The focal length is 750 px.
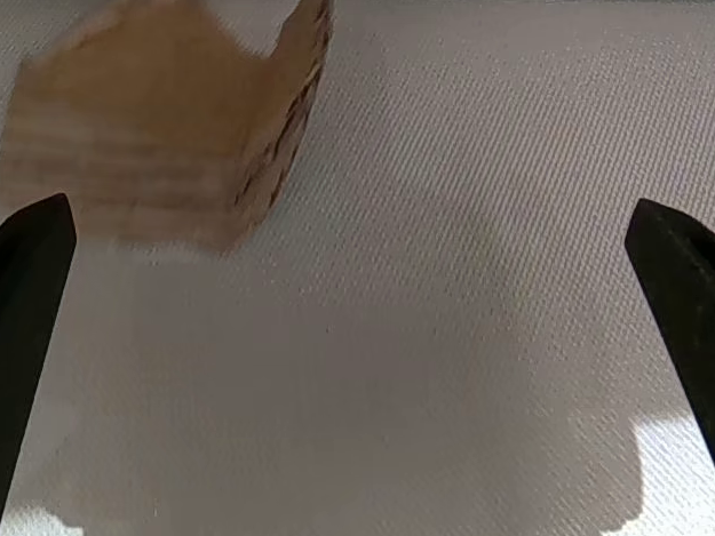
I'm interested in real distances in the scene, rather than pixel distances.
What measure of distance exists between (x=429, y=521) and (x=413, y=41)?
0.14 metres

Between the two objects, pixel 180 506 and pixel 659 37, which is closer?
pixel 180 506

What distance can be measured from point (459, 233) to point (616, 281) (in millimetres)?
45

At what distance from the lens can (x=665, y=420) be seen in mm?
201

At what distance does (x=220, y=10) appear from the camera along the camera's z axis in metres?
0.22

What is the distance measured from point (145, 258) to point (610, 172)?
0.14m

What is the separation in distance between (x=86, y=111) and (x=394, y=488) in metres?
0.13

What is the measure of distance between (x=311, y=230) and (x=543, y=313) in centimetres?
6.8

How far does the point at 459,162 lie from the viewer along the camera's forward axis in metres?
0.22

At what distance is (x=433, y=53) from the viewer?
235 mm

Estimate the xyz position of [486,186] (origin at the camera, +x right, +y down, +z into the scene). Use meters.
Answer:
(0.037, -0.024, 0.221)

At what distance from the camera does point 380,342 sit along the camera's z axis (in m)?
0.20

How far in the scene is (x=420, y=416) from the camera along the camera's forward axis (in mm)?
195

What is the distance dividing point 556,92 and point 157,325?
5.53 inches

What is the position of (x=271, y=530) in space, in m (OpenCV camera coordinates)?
(-0.022, 0.064, 0.181)

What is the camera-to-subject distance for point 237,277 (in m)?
0.20

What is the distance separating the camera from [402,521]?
185mm

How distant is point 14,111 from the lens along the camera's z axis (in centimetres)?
20.6

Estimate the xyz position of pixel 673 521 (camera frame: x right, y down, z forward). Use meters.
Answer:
(0.078, 0.063, 0.193)
